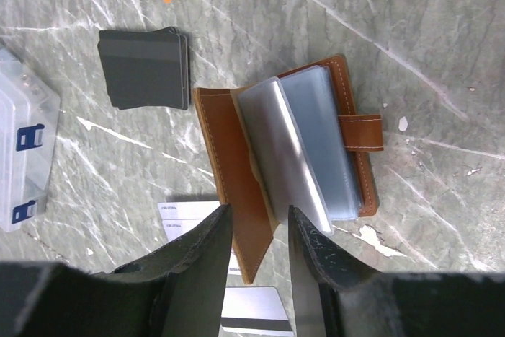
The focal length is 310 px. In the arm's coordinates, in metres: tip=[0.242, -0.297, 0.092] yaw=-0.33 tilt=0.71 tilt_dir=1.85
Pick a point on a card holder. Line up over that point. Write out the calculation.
Card holder: pixel (238, 178)
Where the gripper would land: (295, 183)
Gap right in the image ≈ -0.028 m
Gap up in the image ≈ 0.004 m
Image right, in the arm's axes = (cos(yaw), sin(yaw)) = (cos(-0.33), sin(-0.33)) = (0.946, -0.324)
Image up, in the arm's axes = (-sin(yaw), cos(yaw)) = (0.324, 0.946)
Move = gap right × image right + gap up × image up = -0.028 × (0.946, -0.324) + 0.004 × (0.324, 0.946) = (-0.025, 0.013) m
Target = tip + move = (0.242, -0.297) + (-0.025, 0.013) = (0.217, -0.284) m
Distance to move = √((-0.025)² + 0.013²) = 0.028 m
Lined up before the move (within 0.02 m)? 0.028 ≥ 0.02, so no
